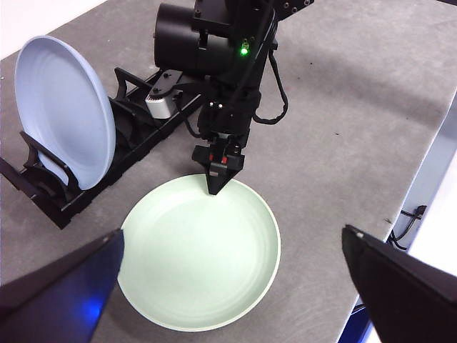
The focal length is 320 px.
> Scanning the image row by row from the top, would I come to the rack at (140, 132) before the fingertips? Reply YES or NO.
YES.
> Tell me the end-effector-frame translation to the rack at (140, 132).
14.3 centimeters left / 4.5 centimeters down / 37.0 centimeters forward.
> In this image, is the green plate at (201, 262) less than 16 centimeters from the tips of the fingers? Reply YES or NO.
NO.
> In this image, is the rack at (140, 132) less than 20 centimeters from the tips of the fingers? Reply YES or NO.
NO.
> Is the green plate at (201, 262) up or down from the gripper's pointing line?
Down.
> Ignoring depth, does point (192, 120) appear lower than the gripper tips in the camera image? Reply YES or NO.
NO.
